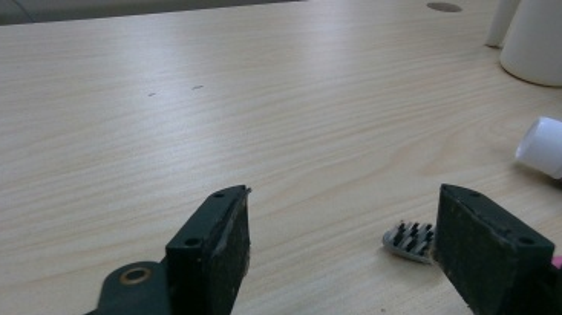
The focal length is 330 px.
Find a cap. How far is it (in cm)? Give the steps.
Pixel: (552, 138)
Edge pixels: (536, 169), (560, 121)
Apparent size = sqrt((560 - 536)**2 + (169 - 121)**2) = 54 px
True size ~ 2.7 cm
Distance from the camera = focal length * true size / apparent size = 330 * 2.7 / 54 = 16.5 cm
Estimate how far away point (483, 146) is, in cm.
21.3
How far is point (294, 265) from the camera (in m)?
0.141
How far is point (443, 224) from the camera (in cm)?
9.7
